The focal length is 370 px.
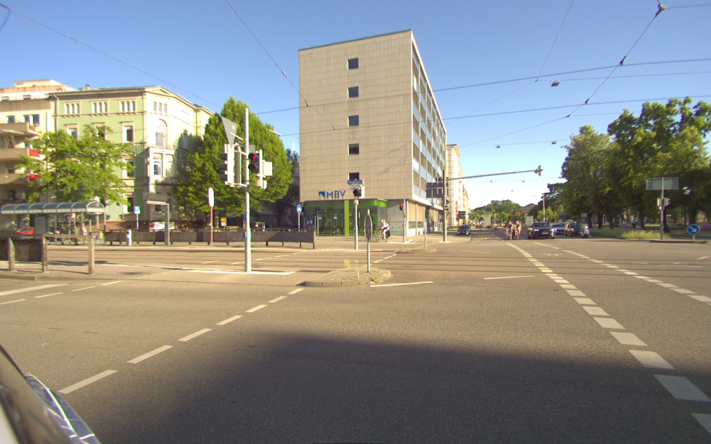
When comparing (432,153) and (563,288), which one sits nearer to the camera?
(563,288)

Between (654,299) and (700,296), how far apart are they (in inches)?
37.2

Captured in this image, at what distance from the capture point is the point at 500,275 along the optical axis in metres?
9.26

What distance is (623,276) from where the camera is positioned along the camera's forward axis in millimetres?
8995

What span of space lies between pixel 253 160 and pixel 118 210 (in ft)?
129

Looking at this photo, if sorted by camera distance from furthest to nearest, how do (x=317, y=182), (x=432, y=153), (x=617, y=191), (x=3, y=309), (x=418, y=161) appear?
(x=432, y=153), (x=617, y=191), (x=418, y=161), (x=317, y=182), (x=3, y=309)

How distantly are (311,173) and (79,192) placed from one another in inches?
943

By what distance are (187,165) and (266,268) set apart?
3919cm

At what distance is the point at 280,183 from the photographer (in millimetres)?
42885

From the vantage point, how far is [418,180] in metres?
48.3

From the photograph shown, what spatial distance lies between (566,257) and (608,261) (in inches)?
73.9

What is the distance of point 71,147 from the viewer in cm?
3404

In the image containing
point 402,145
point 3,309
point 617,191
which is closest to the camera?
point 3,309

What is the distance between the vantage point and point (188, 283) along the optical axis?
883 cm

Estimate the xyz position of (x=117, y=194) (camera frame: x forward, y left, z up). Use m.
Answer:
(39.68, 24.91, 2.77)

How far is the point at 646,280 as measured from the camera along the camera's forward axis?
26.7 ft

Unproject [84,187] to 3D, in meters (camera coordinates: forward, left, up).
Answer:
(34.42, 24.68, 3.02)

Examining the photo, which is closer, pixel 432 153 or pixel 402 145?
pixel 402 145

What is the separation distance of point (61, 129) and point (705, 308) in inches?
2132

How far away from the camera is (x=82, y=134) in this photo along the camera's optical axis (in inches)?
1649

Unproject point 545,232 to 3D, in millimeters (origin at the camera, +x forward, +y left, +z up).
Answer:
(34461, -18235, -1034)

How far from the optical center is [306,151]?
150 feet

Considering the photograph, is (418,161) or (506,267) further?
(418,161)
